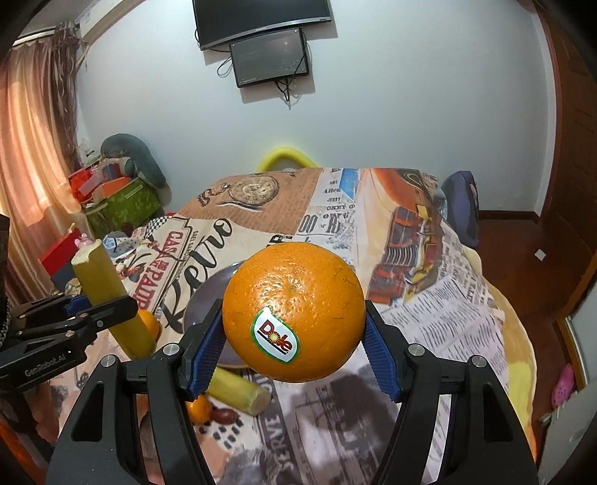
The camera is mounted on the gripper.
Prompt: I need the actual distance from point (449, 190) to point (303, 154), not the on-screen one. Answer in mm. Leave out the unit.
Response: 890

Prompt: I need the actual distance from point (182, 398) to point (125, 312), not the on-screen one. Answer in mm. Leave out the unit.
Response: 120

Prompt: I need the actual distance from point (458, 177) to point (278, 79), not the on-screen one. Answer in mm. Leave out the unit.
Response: 1134

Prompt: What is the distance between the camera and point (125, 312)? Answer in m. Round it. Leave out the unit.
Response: 0.14

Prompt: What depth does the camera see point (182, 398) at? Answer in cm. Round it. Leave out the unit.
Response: 6

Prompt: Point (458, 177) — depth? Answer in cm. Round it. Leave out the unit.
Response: 103

